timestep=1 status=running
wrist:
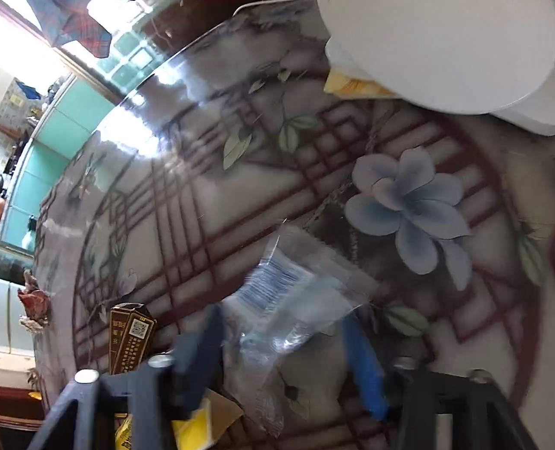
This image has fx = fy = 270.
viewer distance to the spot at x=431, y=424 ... 4cm.
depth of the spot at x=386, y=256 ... 15cm.
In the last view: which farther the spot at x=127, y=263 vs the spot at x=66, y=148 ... The spot at x=66, y=148.
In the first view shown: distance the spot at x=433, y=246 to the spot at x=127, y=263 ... 28cm.
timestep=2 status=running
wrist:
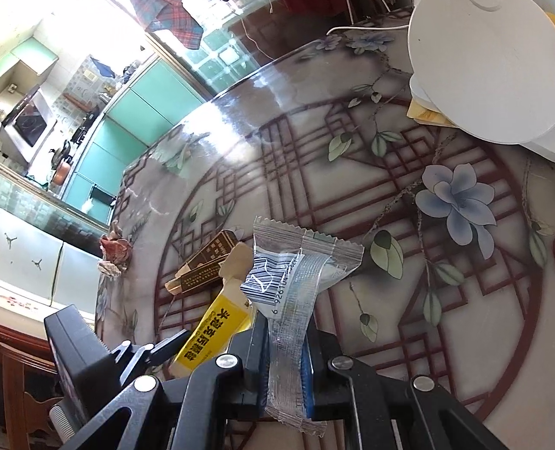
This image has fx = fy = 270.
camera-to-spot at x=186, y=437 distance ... 5cm.
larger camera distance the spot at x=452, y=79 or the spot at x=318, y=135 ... The spot at x=318, y=135.
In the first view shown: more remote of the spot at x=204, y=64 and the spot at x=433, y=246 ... The spot at x=204, y=64.
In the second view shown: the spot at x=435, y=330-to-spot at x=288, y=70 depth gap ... 26cm.
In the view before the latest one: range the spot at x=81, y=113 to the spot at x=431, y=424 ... 279cm.
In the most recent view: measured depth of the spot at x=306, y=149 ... 30cm.
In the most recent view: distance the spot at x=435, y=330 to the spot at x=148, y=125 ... 296cm.
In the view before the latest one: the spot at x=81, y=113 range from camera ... 181cm.
